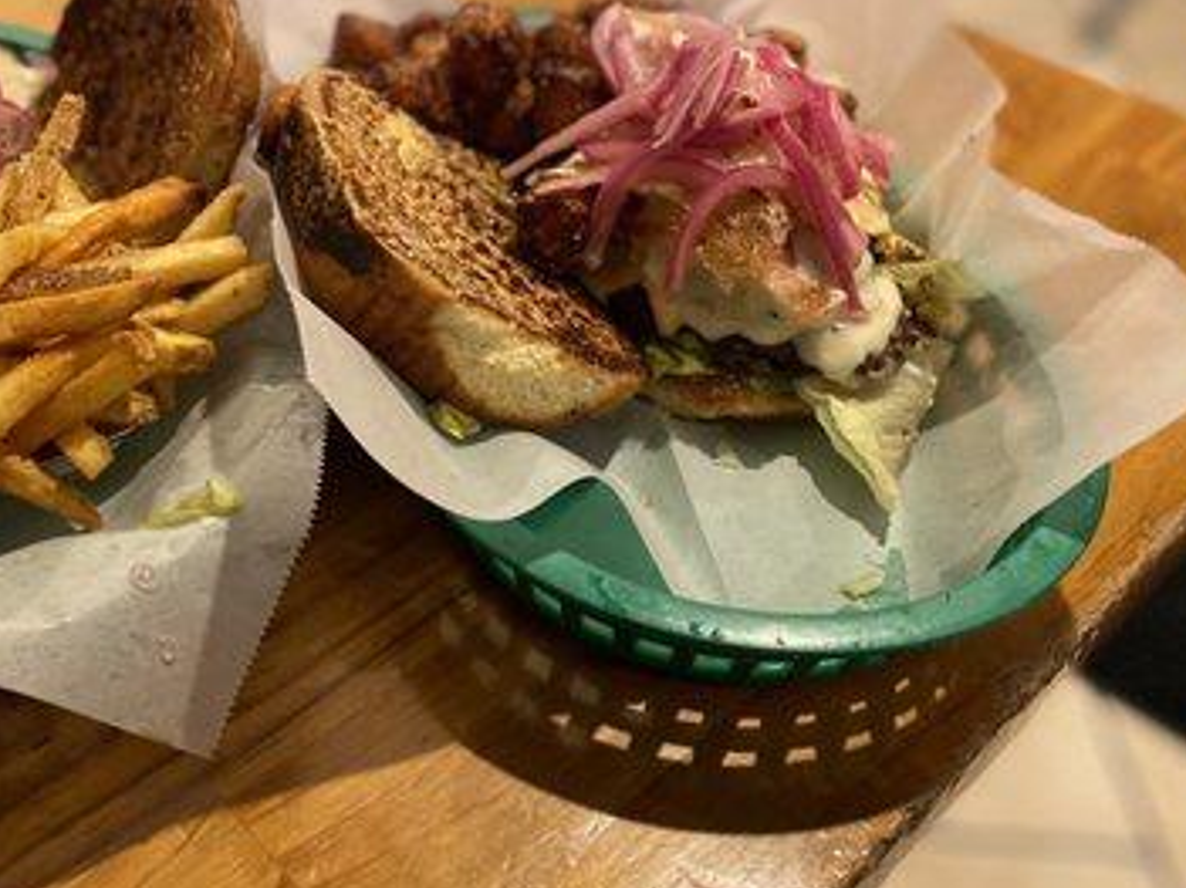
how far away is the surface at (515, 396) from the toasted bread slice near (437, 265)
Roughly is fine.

Approximately 4 cm

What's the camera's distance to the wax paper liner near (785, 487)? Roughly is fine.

Approximately 55 cm

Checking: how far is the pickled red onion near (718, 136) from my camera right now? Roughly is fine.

Approximately 56 cm

